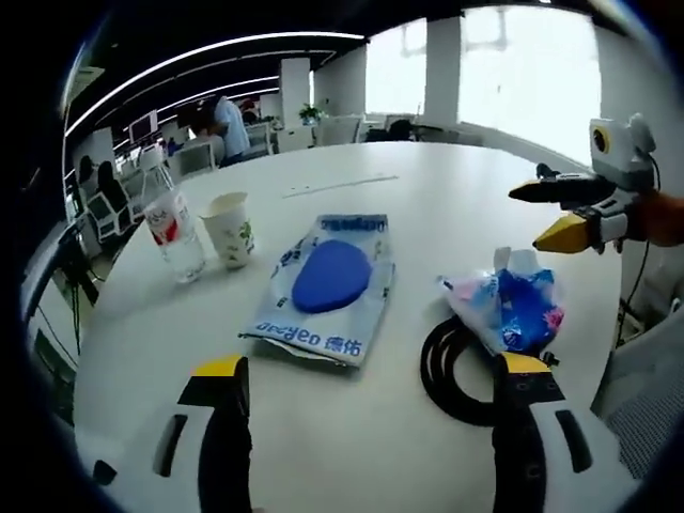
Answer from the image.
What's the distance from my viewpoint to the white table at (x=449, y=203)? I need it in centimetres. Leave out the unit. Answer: 42.0
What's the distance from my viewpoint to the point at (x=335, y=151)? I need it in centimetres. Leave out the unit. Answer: 85.1
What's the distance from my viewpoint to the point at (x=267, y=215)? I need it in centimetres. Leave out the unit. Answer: 37.7
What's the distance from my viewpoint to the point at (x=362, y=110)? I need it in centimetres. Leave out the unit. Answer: 379.5
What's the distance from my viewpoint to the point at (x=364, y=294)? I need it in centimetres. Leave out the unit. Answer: 22.0
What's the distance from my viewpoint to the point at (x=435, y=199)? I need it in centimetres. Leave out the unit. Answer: 43.4
